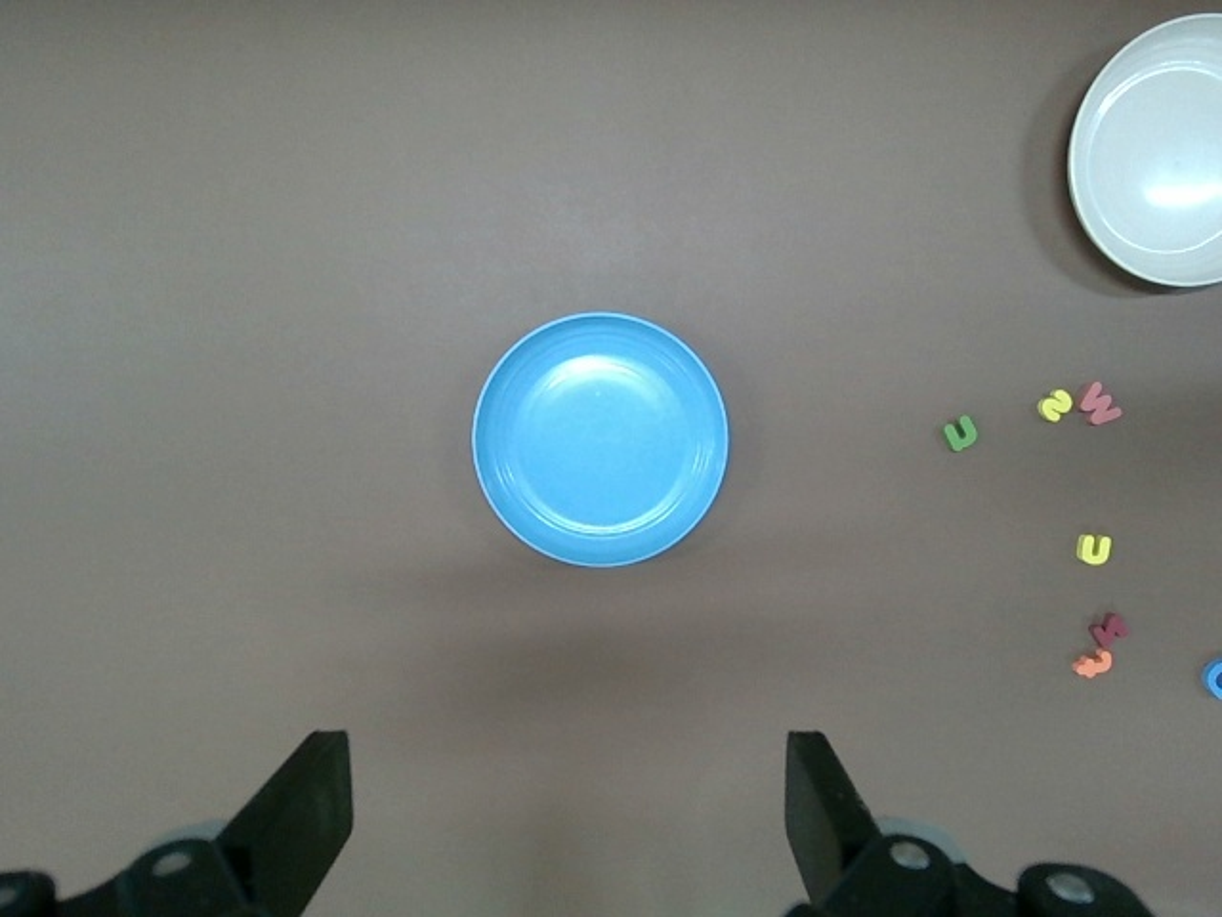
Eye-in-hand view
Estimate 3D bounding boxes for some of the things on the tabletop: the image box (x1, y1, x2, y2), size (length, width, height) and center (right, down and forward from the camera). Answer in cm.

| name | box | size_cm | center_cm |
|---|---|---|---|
| blue plate | [472, 313, 729, 567] | [19.3, 19.1, 2.1] | [-0.9, -1.4, 58.7] |

